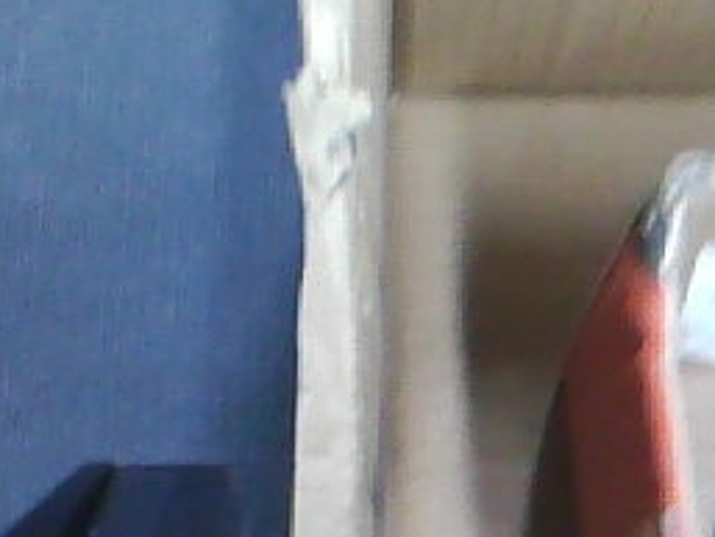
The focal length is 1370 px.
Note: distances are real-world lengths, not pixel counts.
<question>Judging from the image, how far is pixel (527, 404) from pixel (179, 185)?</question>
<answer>Approximately 4.8 in.</answer>
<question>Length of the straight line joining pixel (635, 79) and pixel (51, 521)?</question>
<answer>Just about 12.8 in.</answer>
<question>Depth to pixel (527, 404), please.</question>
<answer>That's 14.8 in.</answer>
